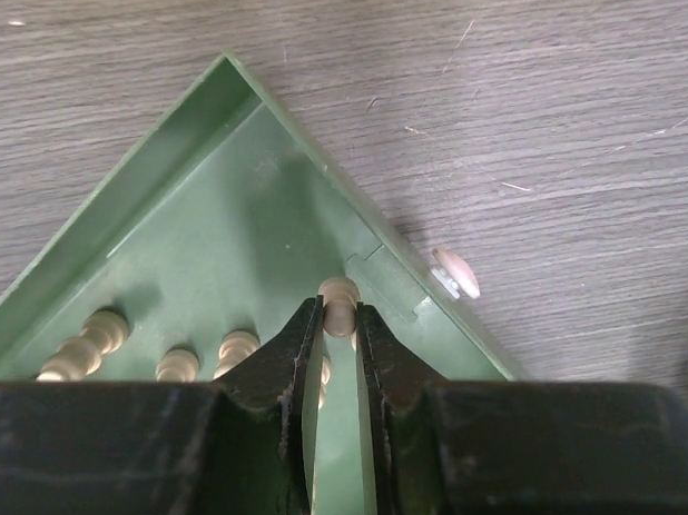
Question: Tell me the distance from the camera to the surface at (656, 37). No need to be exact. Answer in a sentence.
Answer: Looking through the camera, the surface at (656, 37) is about 16 centimeters away.

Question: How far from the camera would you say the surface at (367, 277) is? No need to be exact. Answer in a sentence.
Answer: The surface at (367, 277) lies at roughly 18 centimeters from the camera.

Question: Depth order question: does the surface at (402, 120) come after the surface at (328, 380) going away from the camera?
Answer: Nope.

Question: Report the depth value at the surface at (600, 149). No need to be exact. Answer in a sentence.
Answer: The z-distance from the camera to the surface at (600, 149) is 17 centimeters.

